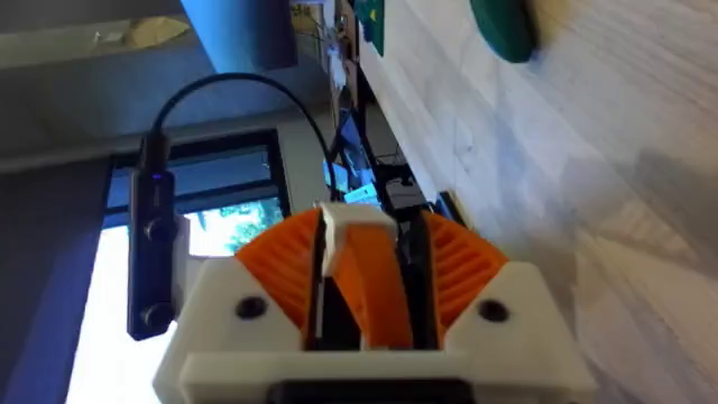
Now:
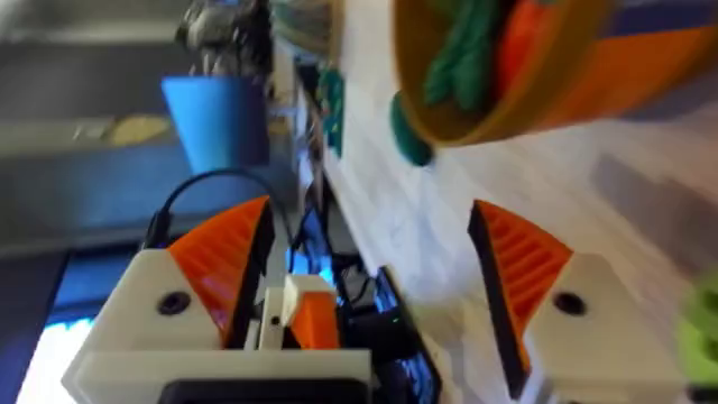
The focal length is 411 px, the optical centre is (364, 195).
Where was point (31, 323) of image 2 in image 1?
[88, 228]
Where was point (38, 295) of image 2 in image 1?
[89, 202]
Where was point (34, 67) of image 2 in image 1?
out of view
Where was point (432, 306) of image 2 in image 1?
[518, 251]
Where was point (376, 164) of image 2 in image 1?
[435, 60]
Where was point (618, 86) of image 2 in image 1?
out of view
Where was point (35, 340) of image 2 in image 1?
[93, 243]
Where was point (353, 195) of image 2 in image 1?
[401, 100]
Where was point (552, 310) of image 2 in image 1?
on the gripper
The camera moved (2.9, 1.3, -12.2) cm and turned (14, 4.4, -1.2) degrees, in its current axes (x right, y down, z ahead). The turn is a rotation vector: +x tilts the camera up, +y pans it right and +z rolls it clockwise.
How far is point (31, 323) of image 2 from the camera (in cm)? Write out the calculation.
Same point in image 1: (88, 228)
Lens distortion: small
Without the rotation = (88, 228) rotated by (-14, -4.4, 1.2) degrees = (22, 332)
Disparity in x = 22 - 31 = -9 px, too small to triangulate
Estimated depth ≈ 283.1 cm
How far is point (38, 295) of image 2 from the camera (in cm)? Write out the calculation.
Same point in image 1: (89, 202)
Lens distortion: small
Without the rotation = (89, 202) rotated by (-14, -4.4, 1.2) degrees = (29, 302)
Disparity in x = 29 - 38 = -9 px, too small to triangulate
Estimated depth ≈ 301.5 cm
